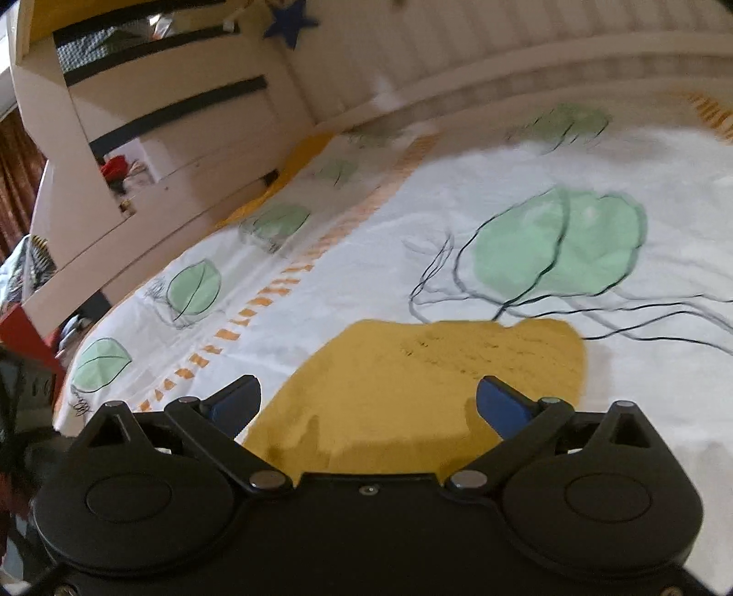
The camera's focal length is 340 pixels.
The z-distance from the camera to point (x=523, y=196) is 45.2 centimetres.
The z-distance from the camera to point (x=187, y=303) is 60.3 centimetres.
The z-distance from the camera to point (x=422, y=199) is 62.3 centimetres.
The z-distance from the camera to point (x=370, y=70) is 101.8 centimetres.
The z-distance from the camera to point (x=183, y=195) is 88.9 centimetres.
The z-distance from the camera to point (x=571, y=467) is 5.3 centimetres.
